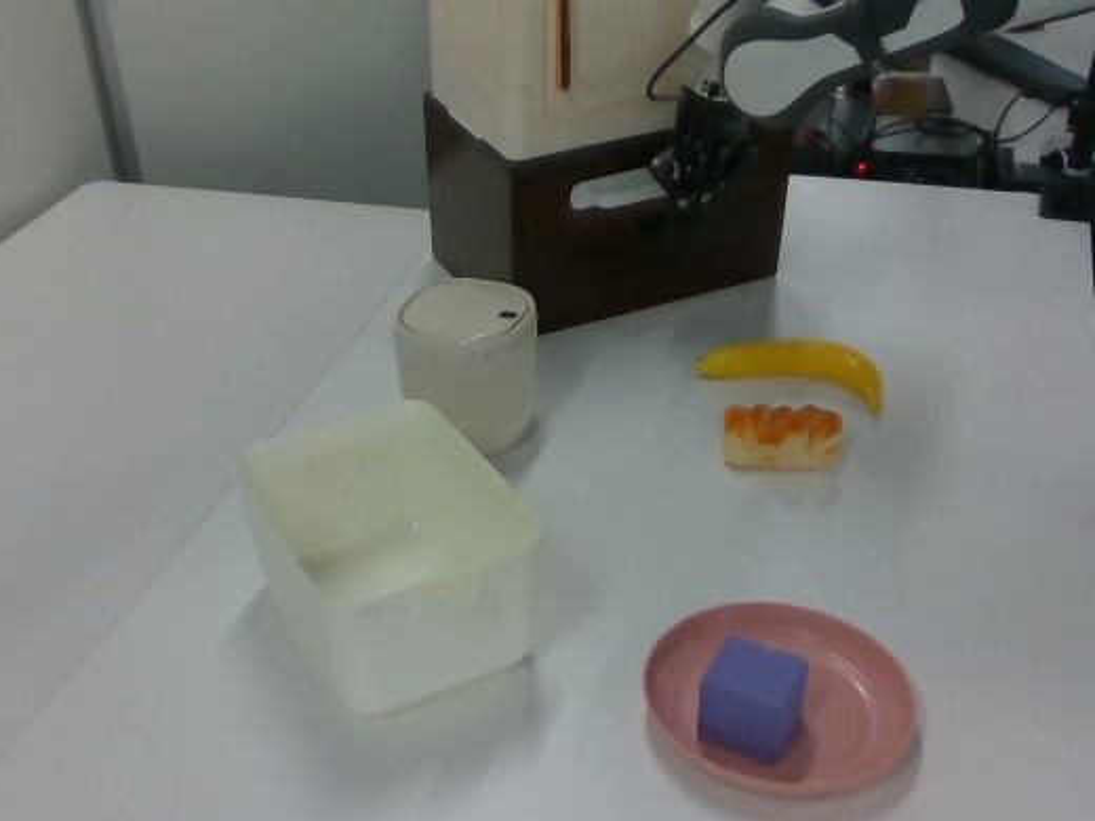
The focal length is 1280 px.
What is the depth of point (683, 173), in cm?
138.5
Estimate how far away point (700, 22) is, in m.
1.217
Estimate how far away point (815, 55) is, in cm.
106.2
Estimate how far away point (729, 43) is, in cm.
111.4
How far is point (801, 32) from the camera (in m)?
1.061
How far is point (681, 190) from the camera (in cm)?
137.3
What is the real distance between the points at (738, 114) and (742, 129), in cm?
2.6
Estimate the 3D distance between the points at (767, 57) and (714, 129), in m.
0.205
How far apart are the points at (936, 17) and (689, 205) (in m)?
0.433
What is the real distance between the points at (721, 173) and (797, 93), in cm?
29.3
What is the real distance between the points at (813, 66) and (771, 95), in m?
0.044
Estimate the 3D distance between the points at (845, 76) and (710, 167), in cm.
30.7
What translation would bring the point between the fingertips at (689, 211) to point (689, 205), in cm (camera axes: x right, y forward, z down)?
-0.4, -1.9, -0.3
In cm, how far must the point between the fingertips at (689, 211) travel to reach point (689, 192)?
3.9
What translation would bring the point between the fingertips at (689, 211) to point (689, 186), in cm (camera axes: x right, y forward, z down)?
-1.0, -4.6, -1.7
